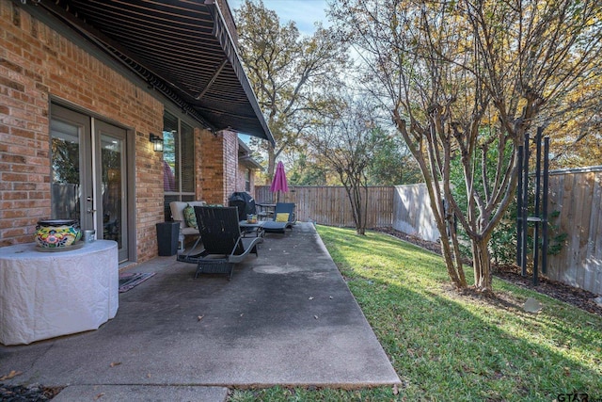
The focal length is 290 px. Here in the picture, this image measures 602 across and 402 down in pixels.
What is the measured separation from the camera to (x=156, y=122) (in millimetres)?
5438

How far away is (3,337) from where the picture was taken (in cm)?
228

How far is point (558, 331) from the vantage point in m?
2.86

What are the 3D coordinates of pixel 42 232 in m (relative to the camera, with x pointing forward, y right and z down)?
(2.43, -2.15, 0.26)

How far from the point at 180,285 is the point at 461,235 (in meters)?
5.61

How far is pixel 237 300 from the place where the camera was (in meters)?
3.33

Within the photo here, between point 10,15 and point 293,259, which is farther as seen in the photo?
point 293,259

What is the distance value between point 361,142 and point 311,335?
29.5 feet

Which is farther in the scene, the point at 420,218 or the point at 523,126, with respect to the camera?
the point at 420,218

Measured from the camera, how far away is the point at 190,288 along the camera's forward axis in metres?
3.74

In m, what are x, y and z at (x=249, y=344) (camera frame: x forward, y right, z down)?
(2.35, -0.41, 1.15)

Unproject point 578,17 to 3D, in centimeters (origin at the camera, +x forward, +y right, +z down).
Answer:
(317, 300, -199)

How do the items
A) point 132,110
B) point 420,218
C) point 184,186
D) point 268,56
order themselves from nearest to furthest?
point 132,110
point 184,186
point 420,218
point 268,56

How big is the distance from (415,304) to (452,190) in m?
4.07

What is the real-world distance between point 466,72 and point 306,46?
1435cm

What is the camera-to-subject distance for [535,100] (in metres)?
3.35

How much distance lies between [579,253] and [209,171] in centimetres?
774

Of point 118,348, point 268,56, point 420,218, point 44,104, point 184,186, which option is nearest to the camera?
point 118,348

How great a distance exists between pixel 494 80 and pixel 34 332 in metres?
5.08

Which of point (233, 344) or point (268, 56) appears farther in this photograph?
point (268, 56)

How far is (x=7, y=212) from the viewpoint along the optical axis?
2543mm

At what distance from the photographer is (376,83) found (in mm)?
5277

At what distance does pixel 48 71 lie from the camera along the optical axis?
298cm
